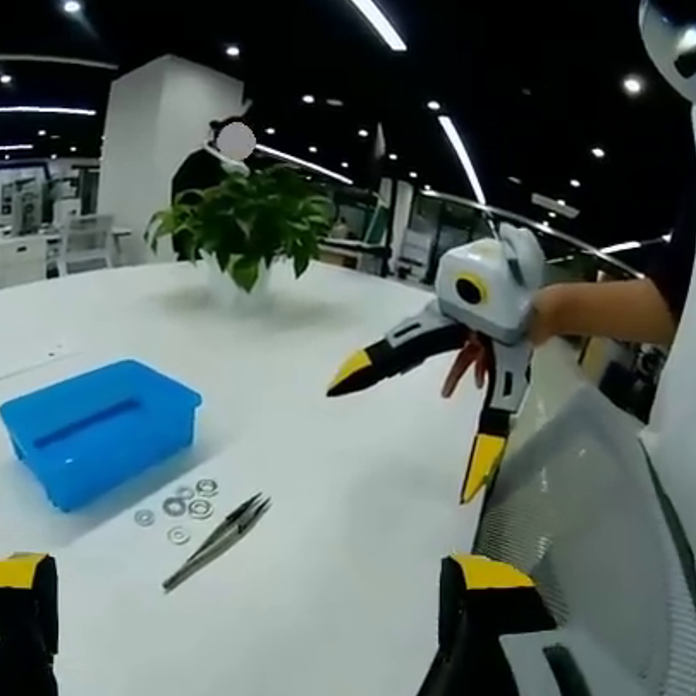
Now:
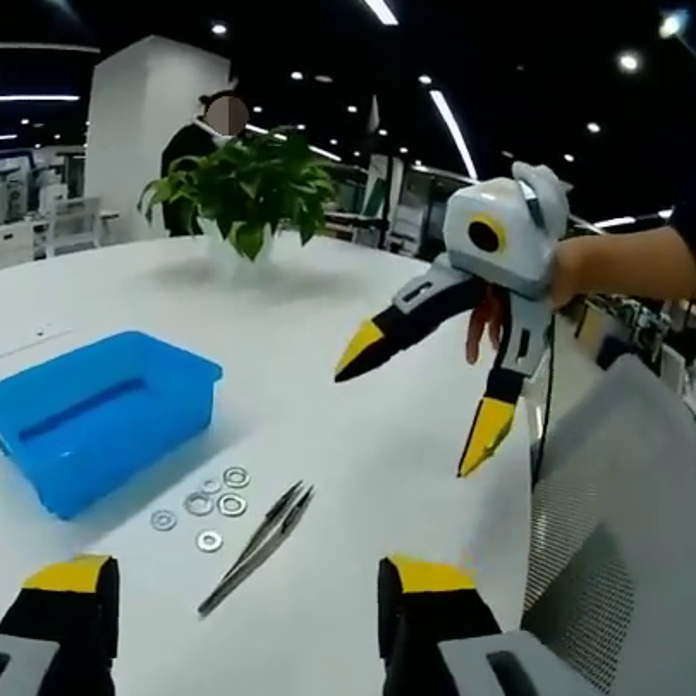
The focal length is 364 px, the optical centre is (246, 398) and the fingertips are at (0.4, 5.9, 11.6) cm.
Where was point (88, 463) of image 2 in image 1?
[89, 469]
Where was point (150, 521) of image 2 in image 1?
[133, 518]
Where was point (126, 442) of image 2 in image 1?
[121, 454]
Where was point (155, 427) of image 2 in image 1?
[145, 442]
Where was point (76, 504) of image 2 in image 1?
[76, 501]
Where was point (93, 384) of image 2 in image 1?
[97, 402]
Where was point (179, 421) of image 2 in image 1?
[165, 439]
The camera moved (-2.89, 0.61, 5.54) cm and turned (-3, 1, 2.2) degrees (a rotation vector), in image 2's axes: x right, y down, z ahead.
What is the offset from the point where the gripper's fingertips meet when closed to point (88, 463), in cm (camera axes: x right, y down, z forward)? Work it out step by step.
In image 1: (89, 469)
Lens distortion: too large to triangulate
Depth by eye ≈ 20.4 cm
Right of the camera ≈ -9.6 cm
Down from the camera ≈ 4.0 cm
From the fingertips = (right, down, depth) − fingertips = (-9.6, 4.0, 20.4) − (0.4, 5.9, 11.6) = (-10.0, -1.9, 8.8) cm
Is that point where the fingertips would close? no
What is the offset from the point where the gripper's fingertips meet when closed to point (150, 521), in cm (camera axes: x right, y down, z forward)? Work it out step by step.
In image 1: (133, 518)
Lens distortion: too large to triangulate
Depth by eye ≈ 21.6 cm
Right of the camera ≈ -6.1 cm
Down from the camera ≈ 7.8 cm
From the fingertips = (right, down, depth) − fingertips = (-6.1, 7.8, 21.6) − (0.4, 5.9, 11.6) = (-6.5, 1.9, 10.0) cm
Is that point where the fingertips would close? no
